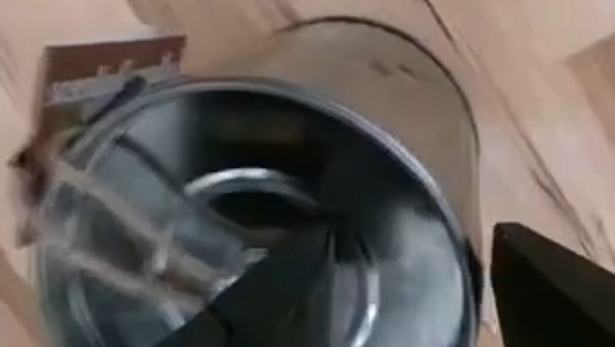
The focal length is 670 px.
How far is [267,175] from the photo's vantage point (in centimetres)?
10.4

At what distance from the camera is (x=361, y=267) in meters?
0.105

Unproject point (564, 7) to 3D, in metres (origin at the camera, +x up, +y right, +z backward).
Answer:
(0.044, 0.068, -0.168)

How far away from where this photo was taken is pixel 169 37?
19.5cm

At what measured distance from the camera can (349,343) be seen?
0.353 ft

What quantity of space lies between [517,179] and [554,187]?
1.1cm

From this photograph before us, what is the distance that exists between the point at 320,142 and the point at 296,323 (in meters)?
0.033

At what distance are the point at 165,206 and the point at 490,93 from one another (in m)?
0.107

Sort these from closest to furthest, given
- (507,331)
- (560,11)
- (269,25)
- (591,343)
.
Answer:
(591,343), (507,331), (560,11), (269,25)

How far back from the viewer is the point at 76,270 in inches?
4.37

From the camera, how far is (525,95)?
178 millimetres

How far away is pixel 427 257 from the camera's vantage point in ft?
0.337

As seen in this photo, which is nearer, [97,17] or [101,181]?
[101,181]

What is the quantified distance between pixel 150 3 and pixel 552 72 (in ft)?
0.382

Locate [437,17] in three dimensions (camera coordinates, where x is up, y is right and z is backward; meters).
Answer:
(0.043, 0.036, -0.177)

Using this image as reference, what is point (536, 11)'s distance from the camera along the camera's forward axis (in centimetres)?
17.0

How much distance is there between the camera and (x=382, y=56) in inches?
6.15

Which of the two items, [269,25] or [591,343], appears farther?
[269,25]

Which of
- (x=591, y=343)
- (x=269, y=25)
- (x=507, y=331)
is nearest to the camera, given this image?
(x=591, y=343)

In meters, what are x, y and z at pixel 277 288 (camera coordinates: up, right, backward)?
(-0.014, -0.003, -0.080)

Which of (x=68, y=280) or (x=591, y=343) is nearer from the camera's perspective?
(x=591, y=343)

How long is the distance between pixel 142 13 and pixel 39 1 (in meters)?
0.033

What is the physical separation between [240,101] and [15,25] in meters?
0.138
